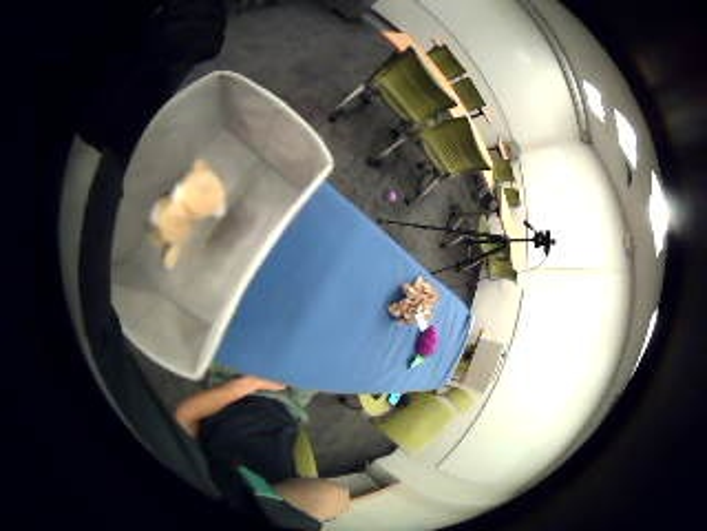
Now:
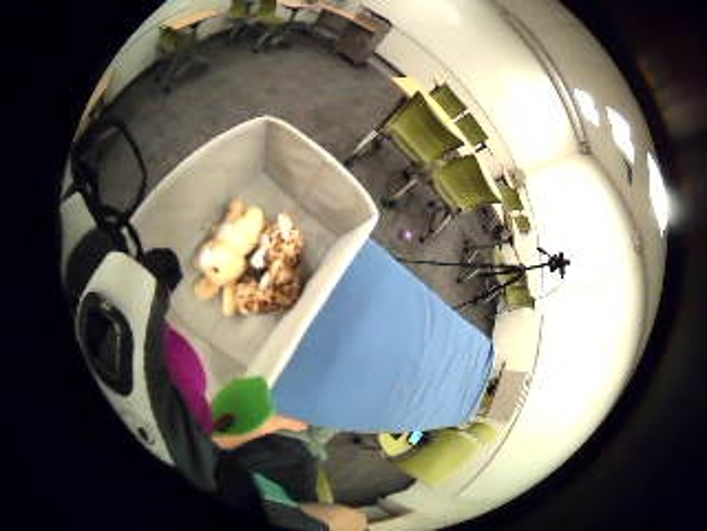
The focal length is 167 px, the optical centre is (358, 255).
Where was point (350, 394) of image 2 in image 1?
[321, 351]
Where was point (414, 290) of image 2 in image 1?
[386, 249]
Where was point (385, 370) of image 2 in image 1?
[356, 328]
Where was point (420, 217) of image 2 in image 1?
[407, 179]
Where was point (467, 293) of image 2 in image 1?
[449, 258]
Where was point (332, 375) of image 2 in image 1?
[303, 332]
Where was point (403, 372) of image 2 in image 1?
[374, 331]
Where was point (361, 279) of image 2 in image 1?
[330, 236]
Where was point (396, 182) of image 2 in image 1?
[383, 140]
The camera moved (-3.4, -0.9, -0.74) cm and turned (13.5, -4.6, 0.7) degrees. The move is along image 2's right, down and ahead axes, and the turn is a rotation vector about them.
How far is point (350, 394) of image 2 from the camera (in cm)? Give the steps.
Same point in image 1: (321, 351)
Lens distortion: too large to triangulate
Depth by eye ≈ 27.5 cm
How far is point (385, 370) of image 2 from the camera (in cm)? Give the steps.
Same point in image 1: (356, 328)
Lens distortion: too large to triangulate
Depth by eye ≈ 31.3 cm
